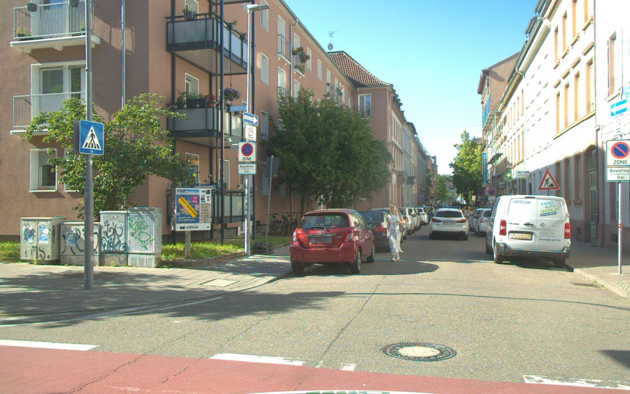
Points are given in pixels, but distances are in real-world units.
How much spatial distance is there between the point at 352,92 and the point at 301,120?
88.9 feet

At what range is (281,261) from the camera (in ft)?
49.7

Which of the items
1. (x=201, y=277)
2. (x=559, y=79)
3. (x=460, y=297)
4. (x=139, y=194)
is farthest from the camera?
(x=559, y=79)

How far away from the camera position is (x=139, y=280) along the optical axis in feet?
36.6

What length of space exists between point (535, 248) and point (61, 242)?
1232cm

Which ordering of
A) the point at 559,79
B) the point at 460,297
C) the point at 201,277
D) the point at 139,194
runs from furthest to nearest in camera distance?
the point at 559,79
the point at 139,194
the point at 201,277
the point at 460,297

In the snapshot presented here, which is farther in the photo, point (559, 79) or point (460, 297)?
point (559, 79)

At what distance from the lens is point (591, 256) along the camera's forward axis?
51.0ft

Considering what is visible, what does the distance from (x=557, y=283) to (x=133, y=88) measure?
13555mm

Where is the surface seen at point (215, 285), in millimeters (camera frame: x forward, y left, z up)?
(10906, 2147, -1797)

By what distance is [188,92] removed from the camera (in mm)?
20401

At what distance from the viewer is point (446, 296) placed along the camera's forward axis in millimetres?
8911

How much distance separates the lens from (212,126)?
58.0 feet

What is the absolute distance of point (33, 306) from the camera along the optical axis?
8.74 m

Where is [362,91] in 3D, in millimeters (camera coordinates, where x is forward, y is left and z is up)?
(51689, -4124, 9470)

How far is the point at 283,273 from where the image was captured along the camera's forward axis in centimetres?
1262

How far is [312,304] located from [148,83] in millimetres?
11273

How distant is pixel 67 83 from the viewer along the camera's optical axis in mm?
18067

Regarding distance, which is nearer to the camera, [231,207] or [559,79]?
[231,207]

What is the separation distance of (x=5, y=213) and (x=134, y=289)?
11.0m

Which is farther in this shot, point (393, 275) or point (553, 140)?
point (553, 140)

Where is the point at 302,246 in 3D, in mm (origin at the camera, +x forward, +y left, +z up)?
(12674, 436, -1194)

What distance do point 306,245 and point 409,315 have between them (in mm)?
5408
